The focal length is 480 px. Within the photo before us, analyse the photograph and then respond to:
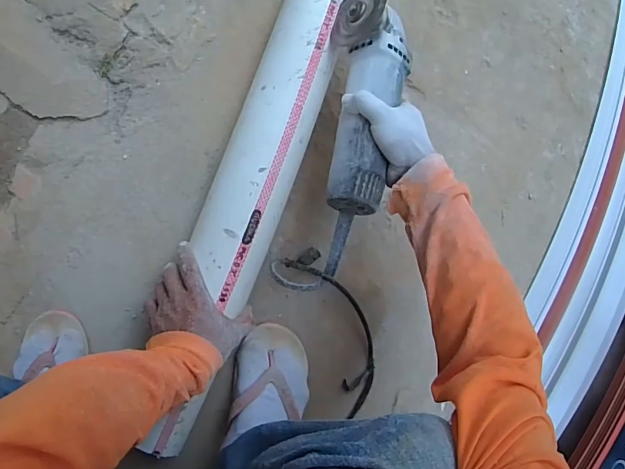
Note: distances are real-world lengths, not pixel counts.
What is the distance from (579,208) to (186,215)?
62.9 centimetres

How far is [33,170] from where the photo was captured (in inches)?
21.59

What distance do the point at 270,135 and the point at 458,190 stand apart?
0.217 meters

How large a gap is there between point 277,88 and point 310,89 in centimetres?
3.7

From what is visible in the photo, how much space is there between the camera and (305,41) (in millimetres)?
521

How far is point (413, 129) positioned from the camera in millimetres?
446

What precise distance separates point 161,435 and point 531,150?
666 mm

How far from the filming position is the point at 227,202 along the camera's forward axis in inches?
20.14

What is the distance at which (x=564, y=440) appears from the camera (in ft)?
2.168

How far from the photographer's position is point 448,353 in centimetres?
40.8

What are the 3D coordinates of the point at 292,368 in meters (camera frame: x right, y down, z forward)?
(-0.020, 0.173, 0.596)

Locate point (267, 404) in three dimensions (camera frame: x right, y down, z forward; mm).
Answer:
(-47, 211, 561)

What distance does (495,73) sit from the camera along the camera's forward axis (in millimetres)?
681

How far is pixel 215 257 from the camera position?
504mm

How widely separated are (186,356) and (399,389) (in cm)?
33.9

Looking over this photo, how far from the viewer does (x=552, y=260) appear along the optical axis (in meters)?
0.703

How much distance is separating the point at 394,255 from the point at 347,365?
160mm

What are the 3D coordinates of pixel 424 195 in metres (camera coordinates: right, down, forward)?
(0.105, -0.034, 0.435)
